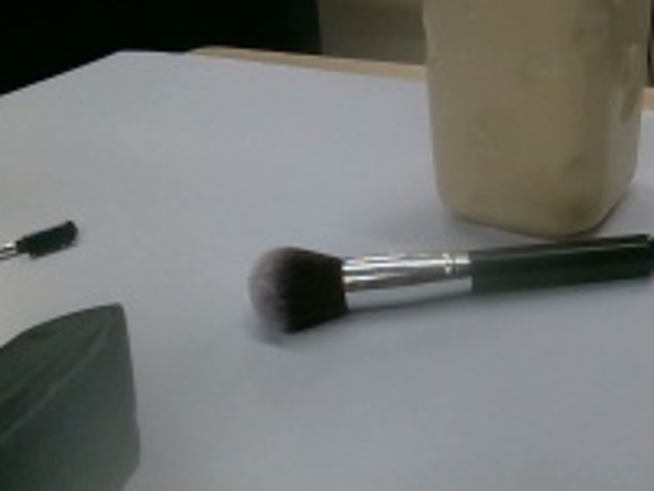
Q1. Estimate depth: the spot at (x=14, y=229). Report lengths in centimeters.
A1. 40.2 cm

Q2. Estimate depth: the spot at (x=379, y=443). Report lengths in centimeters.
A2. 22.2 cm

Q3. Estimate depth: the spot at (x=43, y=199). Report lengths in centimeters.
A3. 43.2 cm

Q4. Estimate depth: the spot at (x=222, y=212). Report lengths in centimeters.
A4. 38.3 cm

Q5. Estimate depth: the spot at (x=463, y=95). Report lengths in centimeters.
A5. 29.7 cm

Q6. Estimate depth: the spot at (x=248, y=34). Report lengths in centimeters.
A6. 150.7 cm

